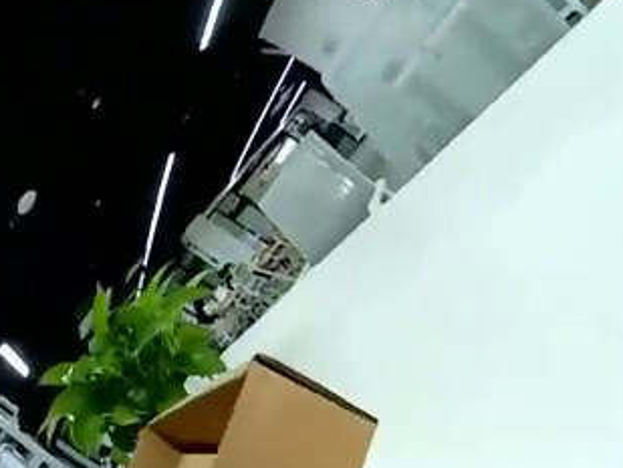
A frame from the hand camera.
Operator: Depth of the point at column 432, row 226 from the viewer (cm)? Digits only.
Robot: 53.6
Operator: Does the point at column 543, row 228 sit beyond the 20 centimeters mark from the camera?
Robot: Yes.
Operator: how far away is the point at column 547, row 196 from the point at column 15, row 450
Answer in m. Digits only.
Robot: 2.843
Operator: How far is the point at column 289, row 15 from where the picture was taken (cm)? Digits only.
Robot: 516.9
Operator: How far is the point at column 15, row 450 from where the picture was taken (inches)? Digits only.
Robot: 73.9
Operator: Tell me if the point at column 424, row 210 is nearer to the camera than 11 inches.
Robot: No.
